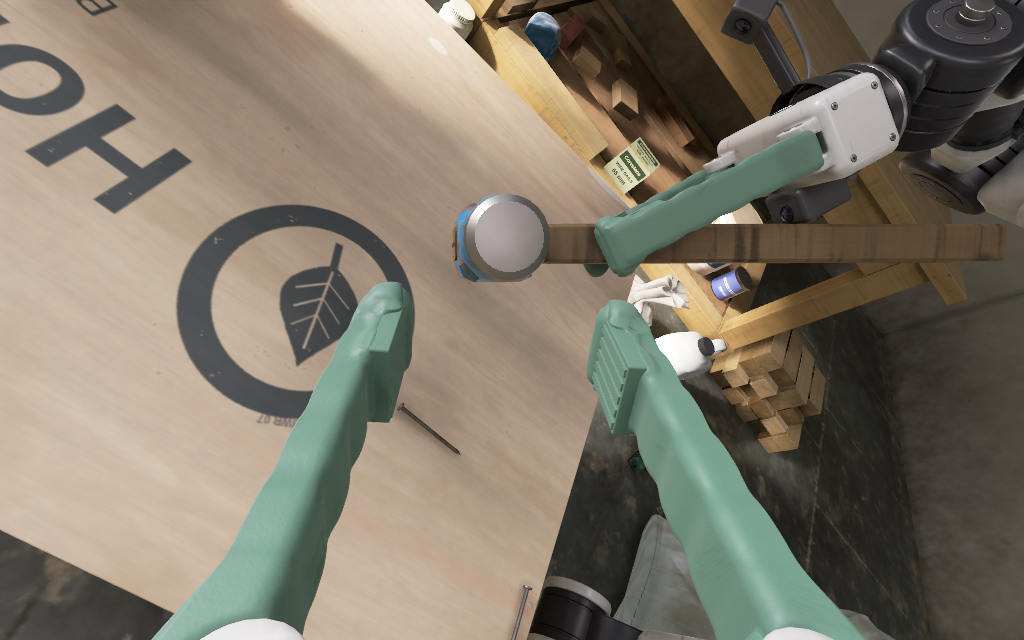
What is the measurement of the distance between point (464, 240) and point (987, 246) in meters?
0.353

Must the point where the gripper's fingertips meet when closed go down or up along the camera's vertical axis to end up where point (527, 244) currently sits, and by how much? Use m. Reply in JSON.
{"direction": "up", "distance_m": 0.041}

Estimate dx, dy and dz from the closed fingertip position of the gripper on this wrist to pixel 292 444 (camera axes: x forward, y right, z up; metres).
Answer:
(-0.076, -0.041, -0.020)

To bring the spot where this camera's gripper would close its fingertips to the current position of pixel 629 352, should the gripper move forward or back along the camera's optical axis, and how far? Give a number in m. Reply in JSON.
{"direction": "back", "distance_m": 0.028}

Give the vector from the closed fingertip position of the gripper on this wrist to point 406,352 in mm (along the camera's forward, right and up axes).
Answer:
(-7, -33, -6)

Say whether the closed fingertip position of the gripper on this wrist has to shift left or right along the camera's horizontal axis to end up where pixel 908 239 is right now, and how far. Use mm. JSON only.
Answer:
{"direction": "right", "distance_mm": 259}

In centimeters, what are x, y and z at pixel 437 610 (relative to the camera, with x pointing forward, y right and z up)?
(34.6, -5.2, -20.3)

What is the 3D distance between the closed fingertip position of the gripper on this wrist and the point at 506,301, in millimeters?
317

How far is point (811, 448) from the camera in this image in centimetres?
226.3

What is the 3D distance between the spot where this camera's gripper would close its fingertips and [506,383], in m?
0.283

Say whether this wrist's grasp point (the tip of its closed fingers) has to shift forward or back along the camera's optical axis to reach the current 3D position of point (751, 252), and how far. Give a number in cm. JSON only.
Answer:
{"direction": "forward", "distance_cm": 12.6}

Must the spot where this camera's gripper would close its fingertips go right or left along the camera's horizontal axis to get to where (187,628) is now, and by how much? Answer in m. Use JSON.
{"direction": "left", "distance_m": 0.040}

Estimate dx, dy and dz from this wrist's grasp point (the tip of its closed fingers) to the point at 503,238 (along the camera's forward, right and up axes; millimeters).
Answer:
(54, -1, 44)

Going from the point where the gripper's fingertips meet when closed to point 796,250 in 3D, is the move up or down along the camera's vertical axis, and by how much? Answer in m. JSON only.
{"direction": "up", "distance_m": 0.049}

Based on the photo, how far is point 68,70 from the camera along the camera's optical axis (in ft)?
1.094

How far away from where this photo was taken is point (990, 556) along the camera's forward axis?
2.303m

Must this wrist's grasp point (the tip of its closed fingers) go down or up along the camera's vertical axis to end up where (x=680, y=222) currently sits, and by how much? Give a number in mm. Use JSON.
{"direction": "up", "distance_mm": 59}

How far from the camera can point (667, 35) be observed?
8.660 feet
